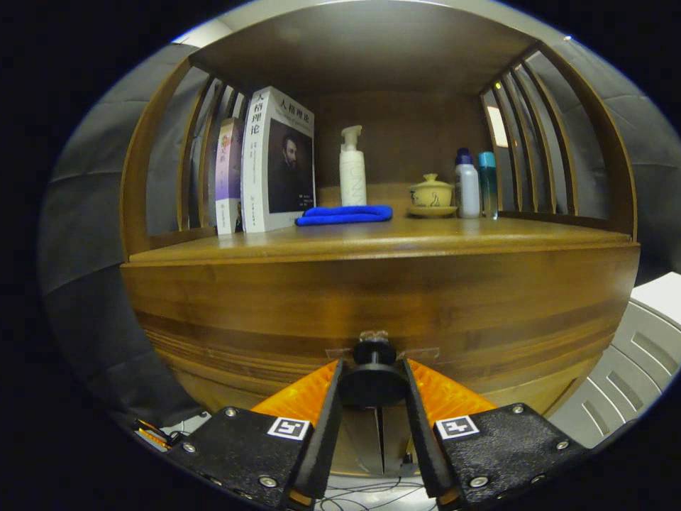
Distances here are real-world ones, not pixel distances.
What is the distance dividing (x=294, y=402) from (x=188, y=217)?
0.31 meters

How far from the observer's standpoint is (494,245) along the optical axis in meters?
0.12

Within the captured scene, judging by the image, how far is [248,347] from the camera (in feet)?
0.52

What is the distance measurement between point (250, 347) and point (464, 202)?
1.192ft

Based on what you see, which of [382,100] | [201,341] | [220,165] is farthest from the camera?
[382,100]

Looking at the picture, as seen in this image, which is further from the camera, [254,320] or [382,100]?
[382,100]

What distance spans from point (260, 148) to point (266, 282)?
22.9 cm

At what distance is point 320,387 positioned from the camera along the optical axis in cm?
10.9

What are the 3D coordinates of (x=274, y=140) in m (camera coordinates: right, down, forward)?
(-0.102, -0.192, 0.291)

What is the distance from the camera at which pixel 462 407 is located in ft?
0.23

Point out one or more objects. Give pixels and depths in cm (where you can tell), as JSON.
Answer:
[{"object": "countertop", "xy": [479, 231]}, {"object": "white pump bottle", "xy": [352, 168], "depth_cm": 35.8}, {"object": "small lidded cup", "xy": [433, 193], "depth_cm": 32.6}, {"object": "folded blue cloth", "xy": [345, 214], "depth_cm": 32.6}, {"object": "drawer", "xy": [379, 333], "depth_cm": 14.1}, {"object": "wooden cabinet", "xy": [379, 299], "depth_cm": 13.7}]

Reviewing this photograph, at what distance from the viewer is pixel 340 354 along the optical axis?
0.15 m

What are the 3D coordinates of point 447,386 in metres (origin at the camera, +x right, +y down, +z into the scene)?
(0.055, 0.080, 0.095)

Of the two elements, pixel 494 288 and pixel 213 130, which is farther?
pixel 213 130

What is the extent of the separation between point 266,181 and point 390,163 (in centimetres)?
27.7

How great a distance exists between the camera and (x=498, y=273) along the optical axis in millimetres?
122

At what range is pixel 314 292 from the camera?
14.3 cm

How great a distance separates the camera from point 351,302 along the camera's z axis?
14.0 centimetres
